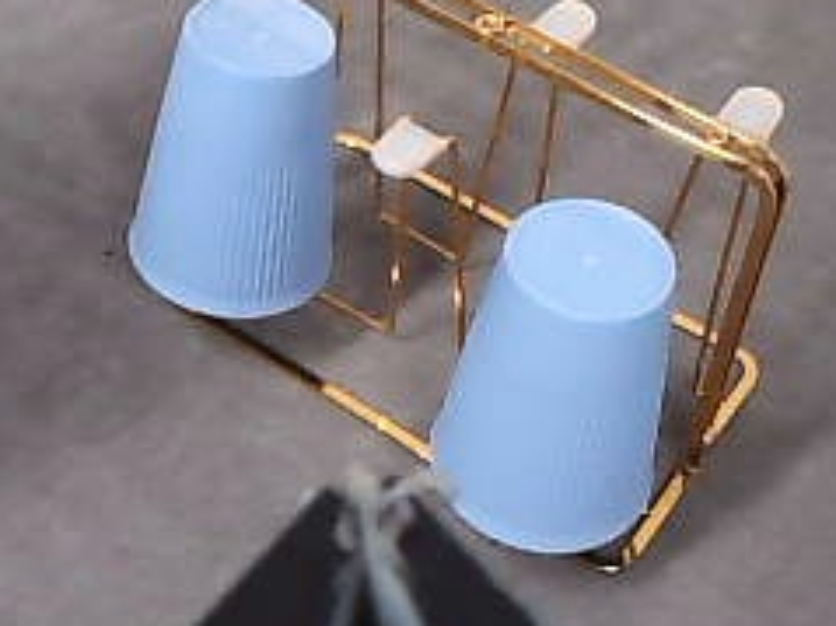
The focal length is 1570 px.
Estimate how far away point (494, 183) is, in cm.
71.7
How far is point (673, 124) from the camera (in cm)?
51.5
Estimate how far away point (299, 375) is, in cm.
64.1
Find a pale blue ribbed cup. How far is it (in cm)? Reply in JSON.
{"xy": [232, 208], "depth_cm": 55.1}
